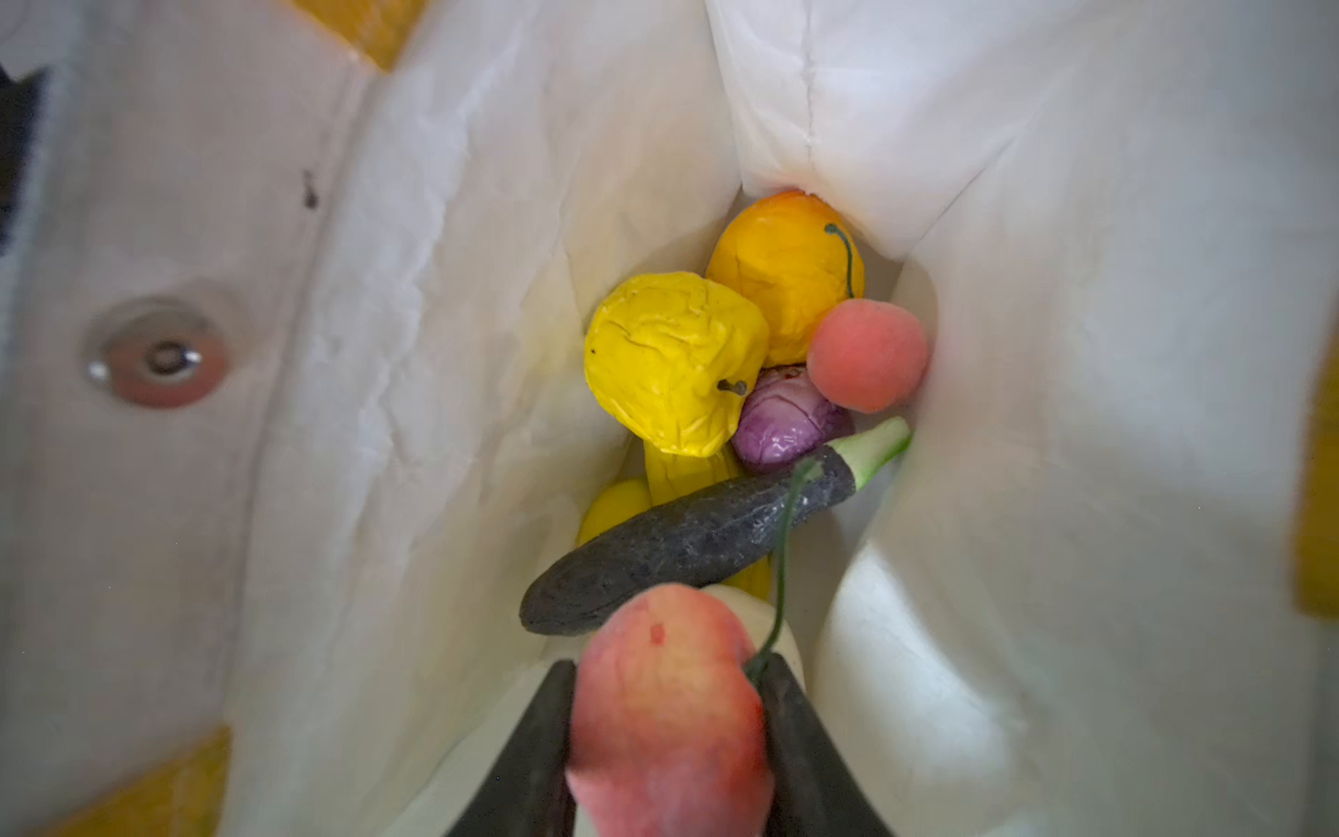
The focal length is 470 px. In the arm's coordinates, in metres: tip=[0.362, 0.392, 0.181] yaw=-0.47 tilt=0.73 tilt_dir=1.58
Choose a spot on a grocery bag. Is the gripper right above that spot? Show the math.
Grocery bag: at (434, 363)
Going straight down, the gripper lands at: (663, 681)
Gap right in the image ≈ -0.055 m
Gap up in the image ≈ 0.063 m
Image right, in the arm's axes = (cos(yaw), sin(yaw)) = (cos(-0.47), sin(-0.47)) = (0.892, -0.453)
Image up, in the arm's axes = (-sin(yaw), cos(yaw)) = (0.453, 0.892)
Move = gap right × image right + gap up × image up = -0.055 × (0.892, -0.453) + 0.063 × (0.453, 0.892) = (-0.021, 0.081) m
Goal = tip + move = (0.362, 0.392) + (-0.021, 0.081) = (0.341, 0.473) m
Length of the move = √((-0.021)² + 0.081²) = 0.084 m
Lined up (within 0.02 m)? 0.084 ≥ 0.02, so no
